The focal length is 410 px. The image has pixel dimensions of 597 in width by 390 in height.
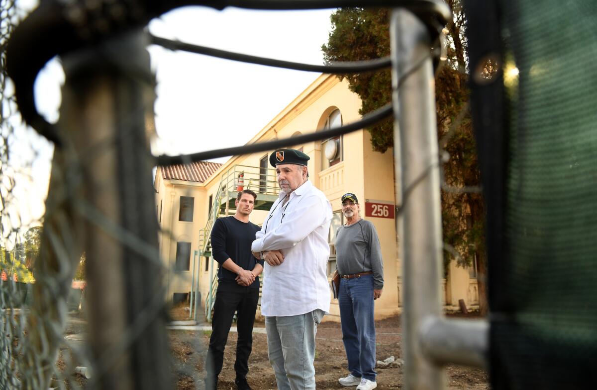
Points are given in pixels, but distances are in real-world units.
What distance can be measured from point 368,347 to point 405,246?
355cm

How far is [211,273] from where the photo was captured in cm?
955

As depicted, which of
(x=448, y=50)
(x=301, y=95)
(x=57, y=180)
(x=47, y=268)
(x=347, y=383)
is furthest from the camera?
(x=301, y=95)

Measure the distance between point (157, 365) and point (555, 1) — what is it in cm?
83

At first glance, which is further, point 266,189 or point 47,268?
point 266,189

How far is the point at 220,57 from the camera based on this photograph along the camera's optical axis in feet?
3.62

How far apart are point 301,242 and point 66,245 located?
236 centimetres

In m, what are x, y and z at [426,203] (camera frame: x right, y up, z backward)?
(0.22, -0.02, -0.71)

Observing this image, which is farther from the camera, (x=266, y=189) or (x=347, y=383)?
(x=266, y=189)

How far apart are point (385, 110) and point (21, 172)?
0.97 meters

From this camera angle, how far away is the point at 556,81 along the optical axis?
648 mm

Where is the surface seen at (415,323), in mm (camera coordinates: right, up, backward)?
(191, -211, -678)

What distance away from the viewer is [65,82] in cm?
58

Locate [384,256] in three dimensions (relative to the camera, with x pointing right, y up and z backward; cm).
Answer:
(210, -151, -1012)

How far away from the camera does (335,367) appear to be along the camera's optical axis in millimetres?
5047

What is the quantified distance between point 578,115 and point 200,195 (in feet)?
68.8

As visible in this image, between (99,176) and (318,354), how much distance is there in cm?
575

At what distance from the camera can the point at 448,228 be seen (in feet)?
28.0

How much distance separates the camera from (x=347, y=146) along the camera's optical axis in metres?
10.9

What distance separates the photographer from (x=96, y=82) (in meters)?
0.57

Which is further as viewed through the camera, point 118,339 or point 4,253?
point 4,253

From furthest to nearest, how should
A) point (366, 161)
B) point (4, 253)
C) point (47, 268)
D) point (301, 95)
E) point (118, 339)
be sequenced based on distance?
point (301, 95) → point (366, 161) → point (4, 253) → point (47, 268) → point (118, 339)

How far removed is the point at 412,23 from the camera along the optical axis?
761mm
